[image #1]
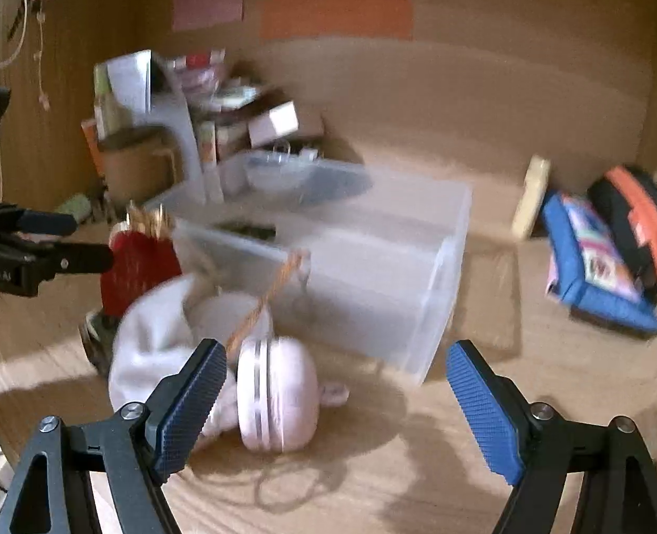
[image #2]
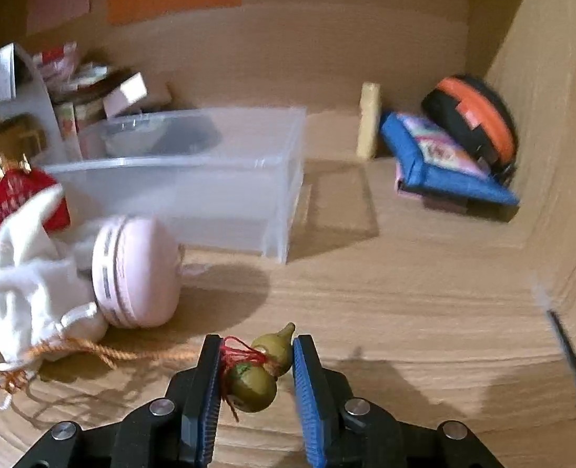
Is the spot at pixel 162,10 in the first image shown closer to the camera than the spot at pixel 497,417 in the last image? no
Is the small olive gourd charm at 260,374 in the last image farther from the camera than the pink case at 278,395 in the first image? no
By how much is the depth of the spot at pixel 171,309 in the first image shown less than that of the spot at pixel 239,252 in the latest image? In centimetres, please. 8.3 cm
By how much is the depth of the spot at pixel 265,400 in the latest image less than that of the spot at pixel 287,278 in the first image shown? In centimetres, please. 10.5 cm
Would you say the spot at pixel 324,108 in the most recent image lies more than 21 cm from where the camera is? yes
